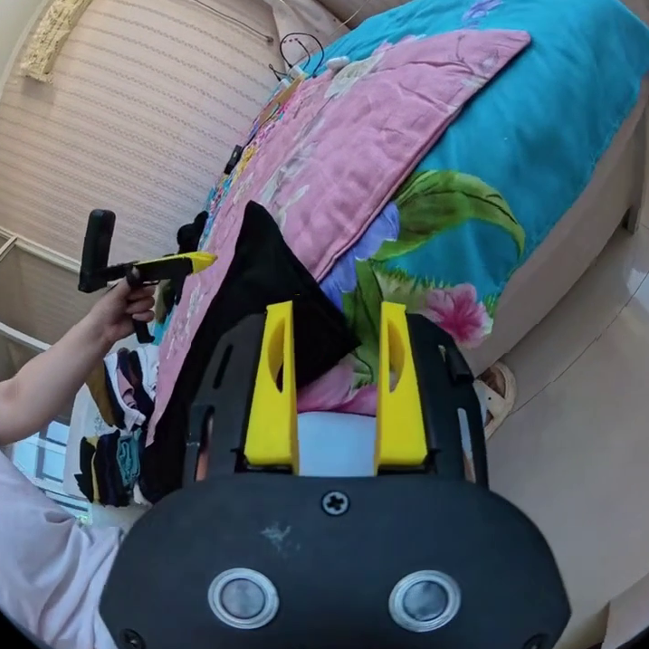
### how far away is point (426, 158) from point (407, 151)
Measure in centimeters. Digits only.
1.4

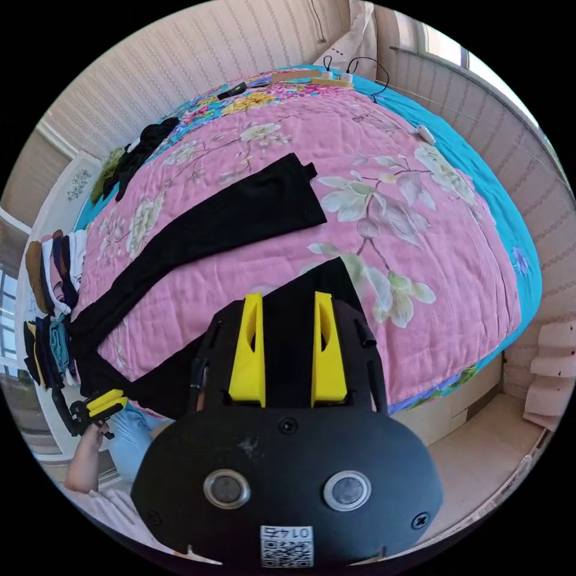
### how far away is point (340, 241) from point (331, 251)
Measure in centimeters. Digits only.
1.7

